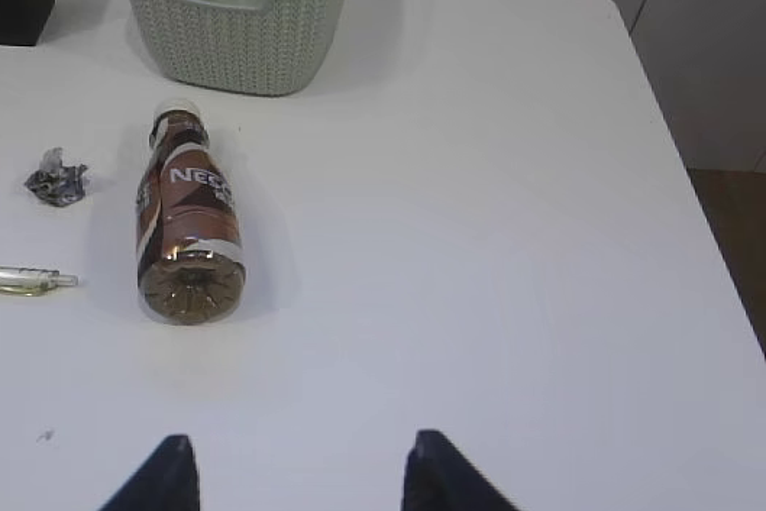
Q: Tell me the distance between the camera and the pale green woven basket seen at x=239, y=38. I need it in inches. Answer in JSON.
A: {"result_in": 19.4}
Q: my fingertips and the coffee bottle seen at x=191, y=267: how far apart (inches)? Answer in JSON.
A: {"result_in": 10.1}
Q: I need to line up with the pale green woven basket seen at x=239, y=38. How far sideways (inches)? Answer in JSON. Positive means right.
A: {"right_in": -1.3}
